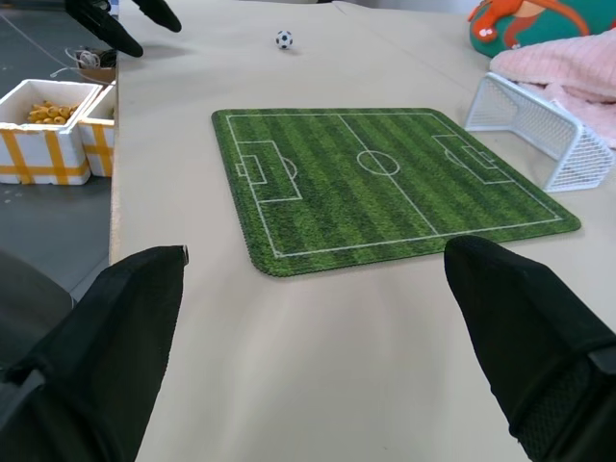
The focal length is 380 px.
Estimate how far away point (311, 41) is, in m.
0.546
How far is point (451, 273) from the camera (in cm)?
9.9
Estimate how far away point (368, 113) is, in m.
0.371
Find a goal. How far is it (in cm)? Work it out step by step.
Position in the image: (539, 129)
Edge pixels: (477, 89), (599, 183)
Apparent size = √((599 - 477)² + (183 - 89)²) = 154 px
Real size ≈ 12.8 cm
Distance = focal length × real size / apparent size = 380 × 12.8 / 154 = 31.6 cm
